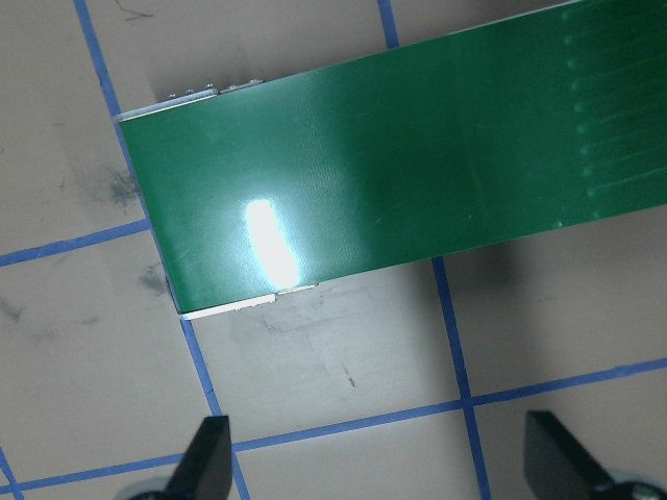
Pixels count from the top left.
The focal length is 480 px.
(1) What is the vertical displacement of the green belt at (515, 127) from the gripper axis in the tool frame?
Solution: Up 126 millimetres.
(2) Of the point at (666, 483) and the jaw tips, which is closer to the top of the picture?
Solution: The jaw tips.
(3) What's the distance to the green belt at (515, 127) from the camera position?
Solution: About 341 millimetres.
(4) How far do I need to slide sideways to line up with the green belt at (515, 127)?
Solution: Right 114 millimetres.
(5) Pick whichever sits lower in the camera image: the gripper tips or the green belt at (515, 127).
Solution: The gripper tips.
